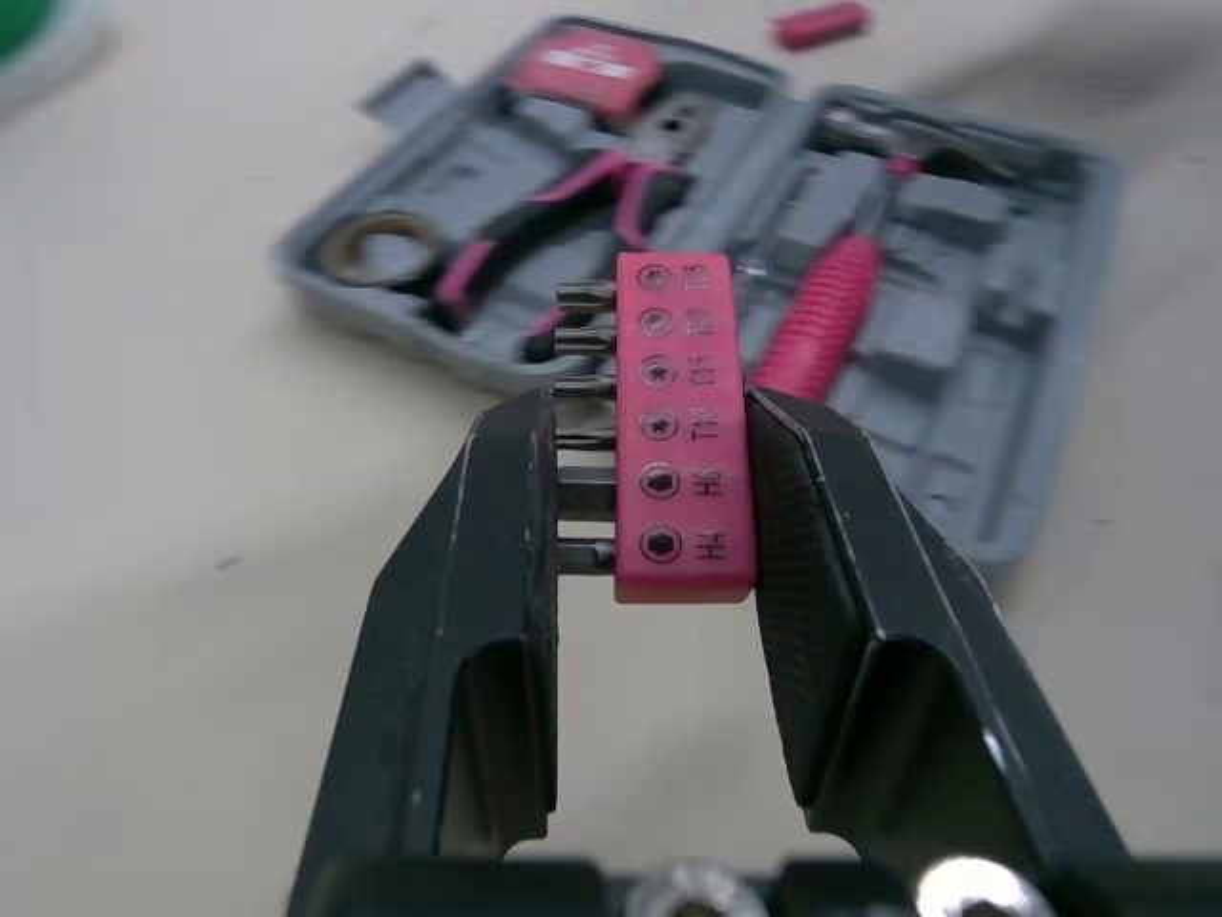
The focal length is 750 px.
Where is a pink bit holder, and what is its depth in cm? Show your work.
Position in the image: (682, 430)
Opposite edges: (617, 427), (745, 427)
Apparent size = 745 - 617 = 128 px
Real size: about 1.6 cm
Distance = focal length * real size / apparent size = 750 * 1.6 / 128 = 9.4 cm
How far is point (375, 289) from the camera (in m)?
0.251
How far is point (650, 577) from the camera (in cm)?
8.3
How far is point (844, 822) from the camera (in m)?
0.069
